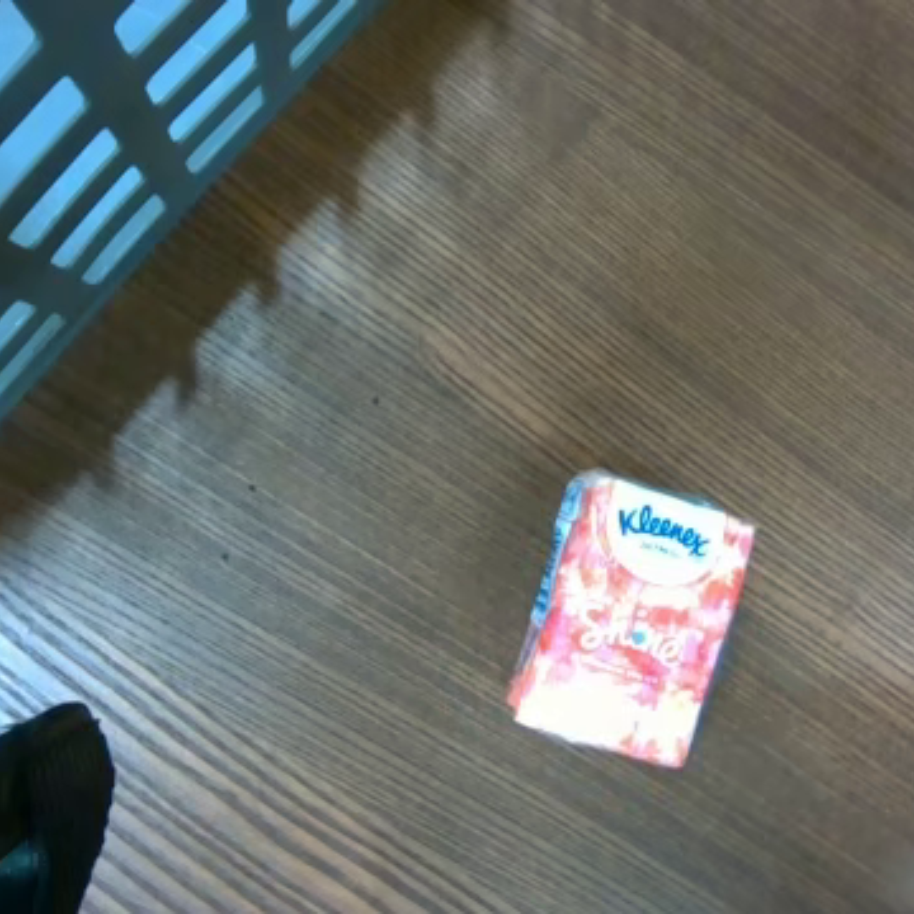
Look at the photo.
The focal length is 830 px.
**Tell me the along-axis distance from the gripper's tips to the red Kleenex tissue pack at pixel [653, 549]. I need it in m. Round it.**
0.13 m.

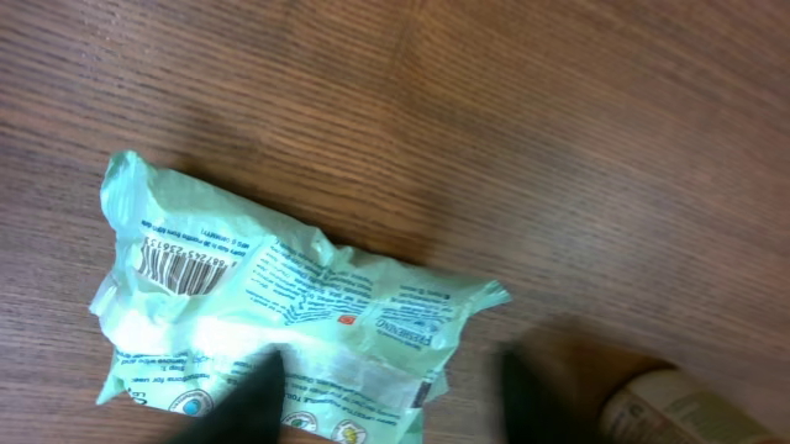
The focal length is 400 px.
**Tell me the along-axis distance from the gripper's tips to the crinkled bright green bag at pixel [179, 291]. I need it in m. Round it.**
0.01 m.

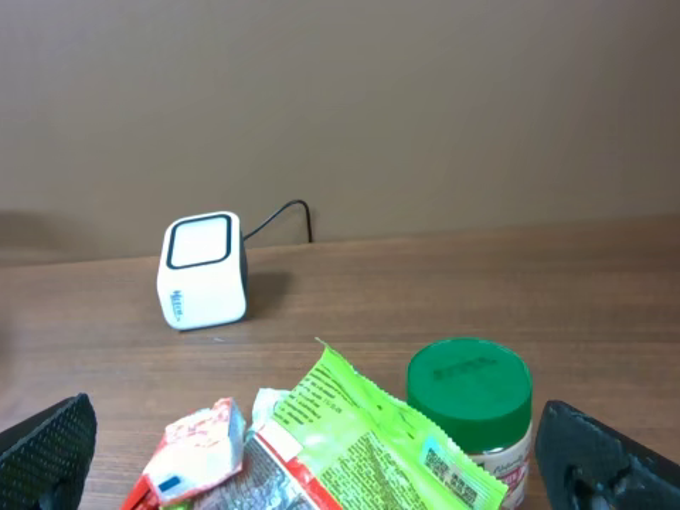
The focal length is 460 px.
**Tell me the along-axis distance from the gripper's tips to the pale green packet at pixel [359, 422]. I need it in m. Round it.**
0.11 m.

